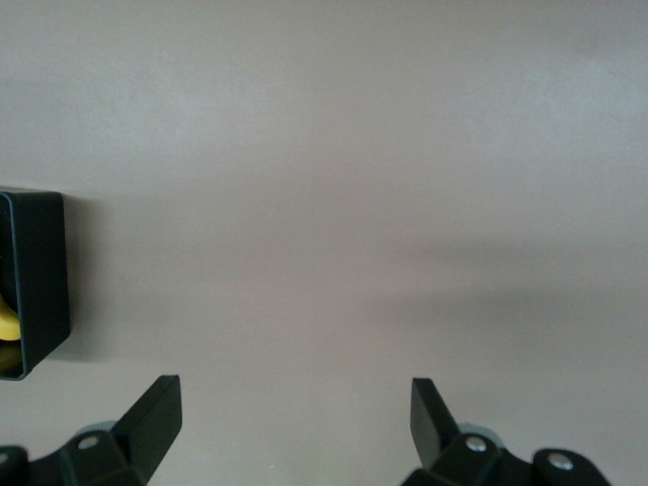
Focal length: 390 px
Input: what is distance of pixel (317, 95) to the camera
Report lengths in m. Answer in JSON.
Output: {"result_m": 0.511}
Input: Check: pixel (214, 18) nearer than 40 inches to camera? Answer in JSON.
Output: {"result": true}
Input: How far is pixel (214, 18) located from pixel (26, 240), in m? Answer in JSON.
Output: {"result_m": 0.358}
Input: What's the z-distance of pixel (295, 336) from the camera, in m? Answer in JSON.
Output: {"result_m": 0.585}
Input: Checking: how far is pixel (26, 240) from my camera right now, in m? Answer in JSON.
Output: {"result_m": 0.469}
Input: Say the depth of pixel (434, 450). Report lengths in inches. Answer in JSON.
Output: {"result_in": 4.7}
